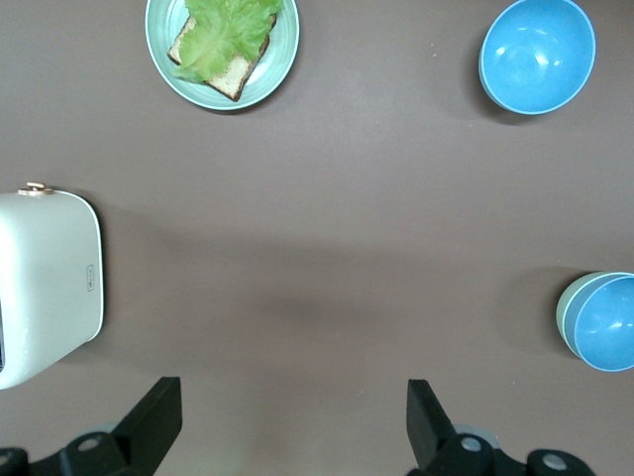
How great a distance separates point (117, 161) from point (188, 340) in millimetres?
288

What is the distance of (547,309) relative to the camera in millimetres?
570

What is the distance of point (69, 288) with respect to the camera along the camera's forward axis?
0.50 meters

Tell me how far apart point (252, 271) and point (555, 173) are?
452 millimetres

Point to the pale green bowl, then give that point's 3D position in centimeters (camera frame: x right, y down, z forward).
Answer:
(564, 315), at (34.1, 10.3, 53.2)

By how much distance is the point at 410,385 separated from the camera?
145 millimetres

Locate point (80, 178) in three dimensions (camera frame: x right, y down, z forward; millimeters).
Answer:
(-349, -94, 555)

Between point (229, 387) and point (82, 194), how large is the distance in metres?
0.37

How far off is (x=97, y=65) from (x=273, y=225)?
0.33 meters

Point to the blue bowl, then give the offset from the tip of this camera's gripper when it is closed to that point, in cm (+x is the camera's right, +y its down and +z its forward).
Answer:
(610, 324), offset (43.5, 5.8, 39.2)

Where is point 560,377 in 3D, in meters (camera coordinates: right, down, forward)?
(0.372, 0.209, 0.590)

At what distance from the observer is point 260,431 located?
0.63 m

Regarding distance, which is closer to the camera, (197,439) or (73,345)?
(73,345)

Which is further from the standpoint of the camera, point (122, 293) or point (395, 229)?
point (122, 293)

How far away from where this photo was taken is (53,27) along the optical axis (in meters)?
0.52

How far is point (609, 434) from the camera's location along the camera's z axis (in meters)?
0.61

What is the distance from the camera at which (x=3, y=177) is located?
55.8 cm

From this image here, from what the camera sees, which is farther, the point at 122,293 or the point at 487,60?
the point at 122,293

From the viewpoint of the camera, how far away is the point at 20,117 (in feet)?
1.77
